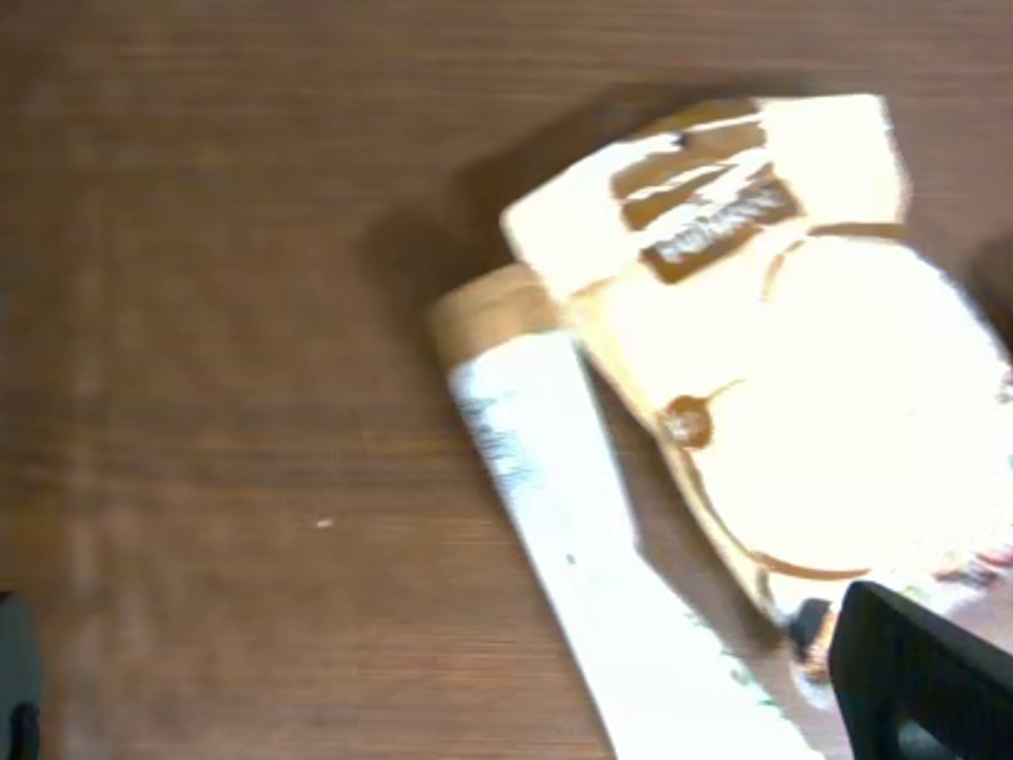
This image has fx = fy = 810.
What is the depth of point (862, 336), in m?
0.322
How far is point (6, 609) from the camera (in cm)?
8.9
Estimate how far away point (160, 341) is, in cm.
34.9
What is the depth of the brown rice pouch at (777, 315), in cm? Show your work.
True size: about 22.4 cm
Edges: (665, 120), (946, 609)
Apparent size = sqrt((946 - 665)^2 + (609 - 120)^2) = 564 px
Distance from the camera = focal length * true size / apparent size = 810 * 22.4 / 564 = 32.2 cm
